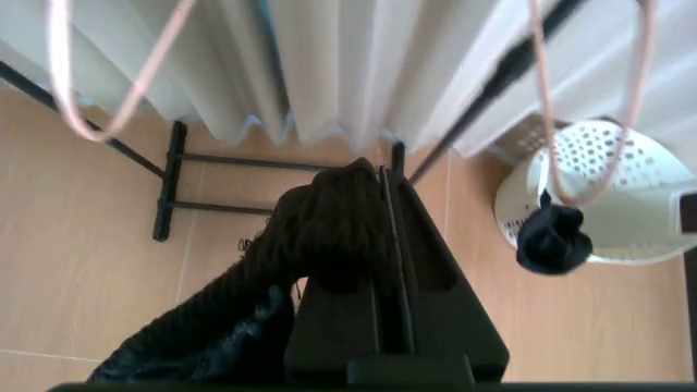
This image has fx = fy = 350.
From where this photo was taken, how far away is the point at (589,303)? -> 110.9 centimetres.
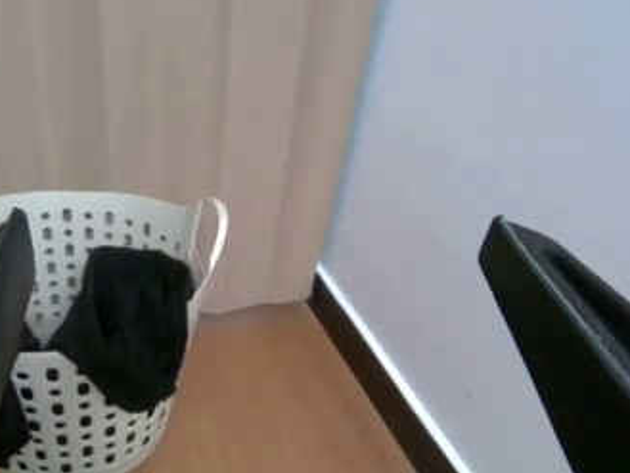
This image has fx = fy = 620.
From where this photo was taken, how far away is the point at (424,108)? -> 89.3 centimetres.
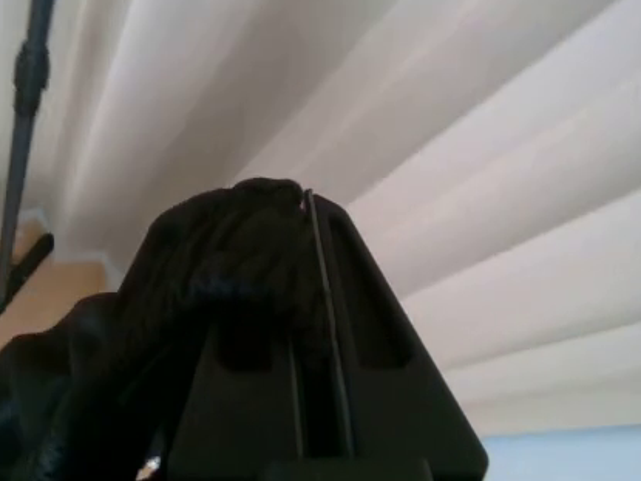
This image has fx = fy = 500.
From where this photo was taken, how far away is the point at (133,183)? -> 94.5 centimetres.
